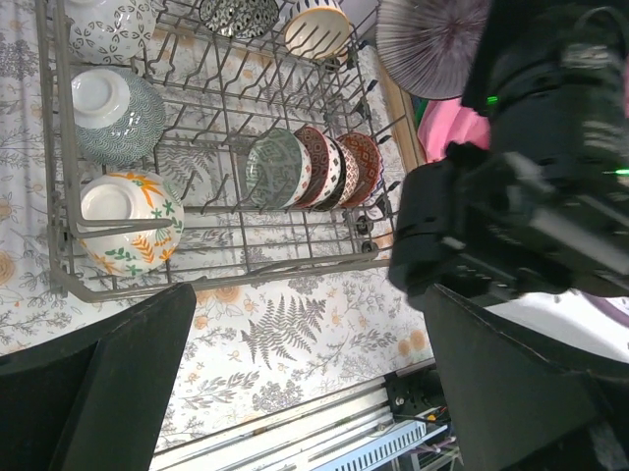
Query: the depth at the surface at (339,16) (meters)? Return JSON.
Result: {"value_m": 0.609}
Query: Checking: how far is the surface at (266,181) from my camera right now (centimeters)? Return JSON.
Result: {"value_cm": 56.6}
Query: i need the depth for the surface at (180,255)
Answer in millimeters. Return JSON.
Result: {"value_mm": 518}
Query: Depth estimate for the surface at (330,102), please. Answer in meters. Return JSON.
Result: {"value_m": 0.746}
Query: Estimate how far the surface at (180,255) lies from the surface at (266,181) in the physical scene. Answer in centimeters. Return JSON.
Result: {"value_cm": 16.3}
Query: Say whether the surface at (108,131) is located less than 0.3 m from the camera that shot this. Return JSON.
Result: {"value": false}
